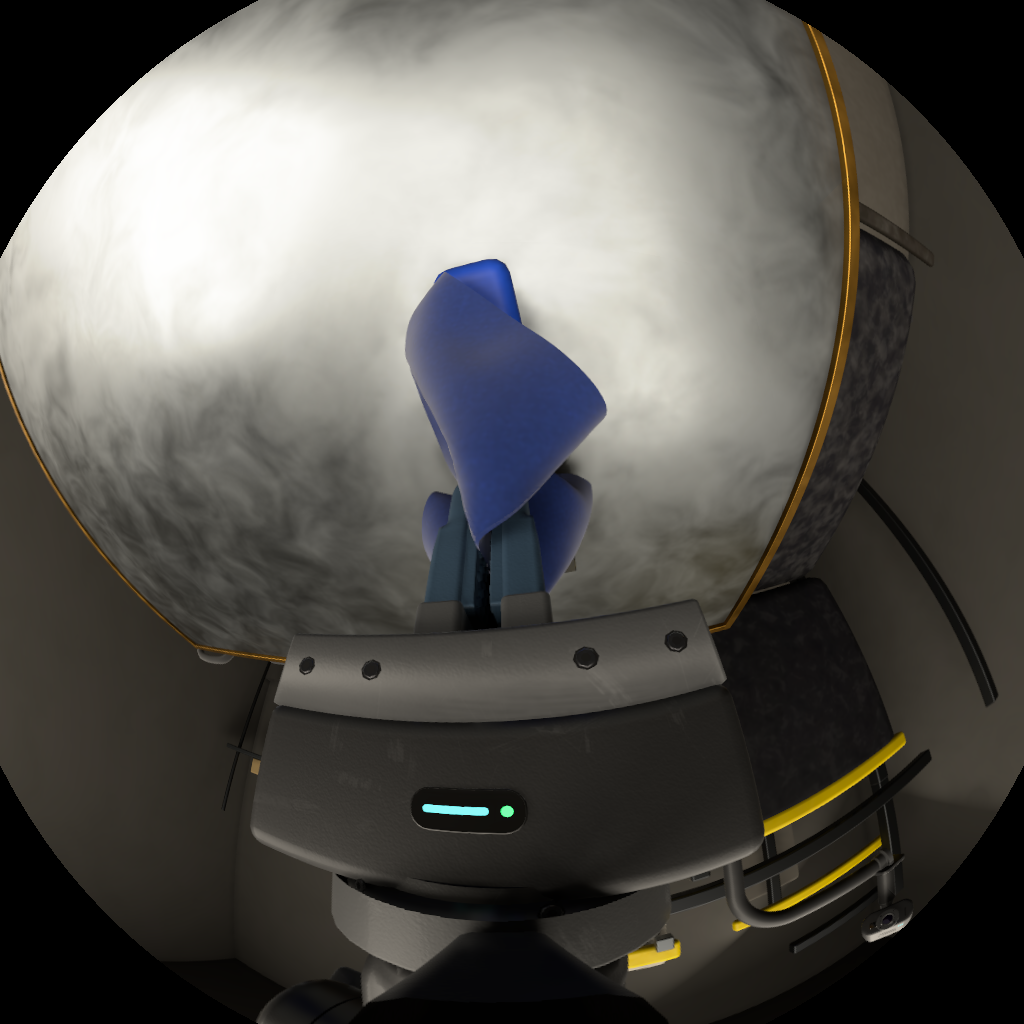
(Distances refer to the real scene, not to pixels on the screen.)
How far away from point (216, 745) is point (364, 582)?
8.156 ft

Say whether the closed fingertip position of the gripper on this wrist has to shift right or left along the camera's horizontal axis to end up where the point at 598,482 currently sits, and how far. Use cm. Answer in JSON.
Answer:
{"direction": "right", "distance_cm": 6.0}

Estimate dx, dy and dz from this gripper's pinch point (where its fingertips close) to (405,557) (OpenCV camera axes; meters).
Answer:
(-0.076, 0.033, 0.123)

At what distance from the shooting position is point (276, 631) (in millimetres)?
350

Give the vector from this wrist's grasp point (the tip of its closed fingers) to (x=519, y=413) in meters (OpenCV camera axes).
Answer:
(0.008, -0.029, -0.041)

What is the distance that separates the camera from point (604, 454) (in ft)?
0.651

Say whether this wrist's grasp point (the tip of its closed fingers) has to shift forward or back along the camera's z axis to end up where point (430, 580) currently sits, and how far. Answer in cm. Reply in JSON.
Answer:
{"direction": "back", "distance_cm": 4.4}

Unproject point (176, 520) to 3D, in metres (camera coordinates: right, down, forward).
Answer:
(-0.327, 0.008, 0.222)

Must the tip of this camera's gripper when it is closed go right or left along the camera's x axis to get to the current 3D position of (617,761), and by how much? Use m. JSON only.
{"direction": "right", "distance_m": 0.022}

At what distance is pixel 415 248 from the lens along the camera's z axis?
4.72 inches

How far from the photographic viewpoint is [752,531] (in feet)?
0.819

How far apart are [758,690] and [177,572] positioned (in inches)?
45.38

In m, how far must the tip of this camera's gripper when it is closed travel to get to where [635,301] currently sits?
0.124

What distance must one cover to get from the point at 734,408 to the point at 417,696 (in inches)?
8.62

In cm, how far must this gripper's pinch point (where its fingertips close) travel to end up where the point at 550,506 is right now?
3.7

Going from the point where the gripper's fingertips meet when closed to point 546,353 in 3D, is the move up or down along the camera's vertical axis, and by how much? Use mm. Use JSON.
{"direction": "up", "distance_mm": 50}

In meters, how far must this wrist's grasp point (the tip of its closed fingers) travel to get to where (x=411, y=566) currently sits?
0.155

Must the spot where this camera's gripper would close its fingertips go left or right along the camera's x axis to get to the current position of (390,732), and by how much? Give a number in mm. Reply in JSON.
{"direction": "left", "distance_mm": 16}

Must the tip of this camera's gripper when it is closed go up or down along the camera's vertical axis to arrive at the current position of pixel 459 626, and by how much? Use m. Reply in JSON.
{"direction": "down", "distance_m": 0.024}

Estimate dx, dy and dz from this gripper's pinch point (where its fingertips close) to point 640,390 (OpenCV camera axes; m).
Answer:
(0.076, -0.068, 0.040)
